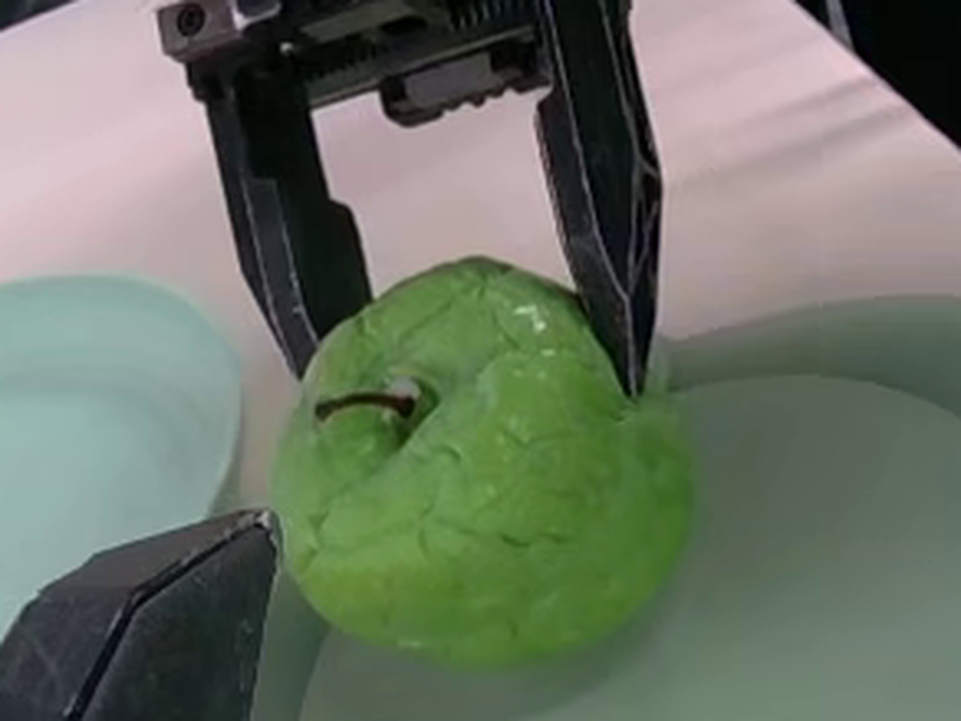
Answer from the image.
The physical width of the apple seen at column 482, row 505 comes out to 6 cm.
The camera's distance to the apple seen at column 482, row 505 comes out to 21 cm.
